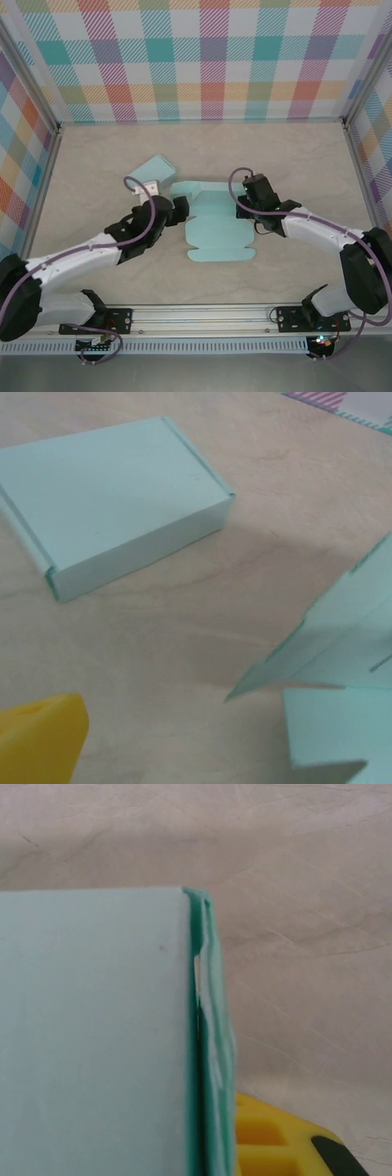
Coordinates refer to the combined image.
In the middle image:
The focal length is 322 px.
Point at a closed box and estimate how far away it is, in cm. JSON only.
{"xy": [110, 502], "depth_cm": 22.3}
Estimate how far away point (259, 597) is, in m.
0.277
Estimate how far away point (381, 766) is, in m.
0.168
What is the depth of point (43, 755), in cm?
7.5
